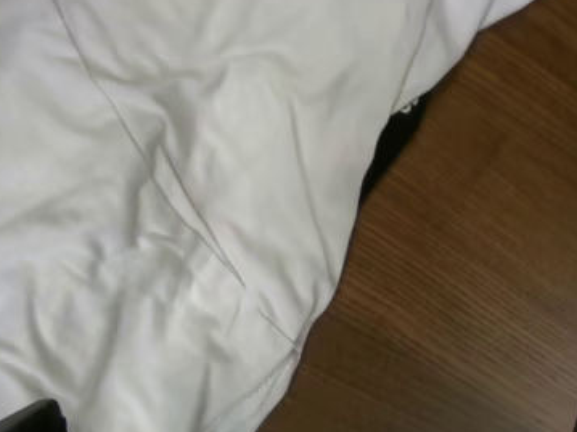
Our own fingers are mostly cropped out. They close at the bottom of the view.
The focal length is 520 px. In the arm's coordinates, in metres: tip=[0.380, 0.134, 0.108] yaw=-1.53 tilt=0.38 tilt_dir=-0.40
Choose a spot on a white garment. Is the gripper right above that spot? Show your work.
White garment: at (100, 114)
Where the gripper would land: (273, 300)
Gap right in the image: about -0.056 m
Gap up in the image: about 0.065 m
Image right, in the arm's axes = (cos(yaw), sin(yaw)) = (cos(-1.53), sin(-1.53)) = (0.041, -0.999)
Image up, in the arm's axes = (-sin(yaw), cos(yaw)) = (0.999, 0.041)
Move = gap right * image right + gap up * image up = -0.056 * (0.041, -0.999) + 0.065 * (0.999, 0.041) = (0.063, 0.059) m
New position = tip + move = (0.380, 0.134) + (0.063, 0.059) = (0.443, 0.193) m
Length of the move = sqrt(0.063^2 + 0.059^2) = 0.086 m
Lined up (within 0.02 m)? 0.086 >= 0.02, so no
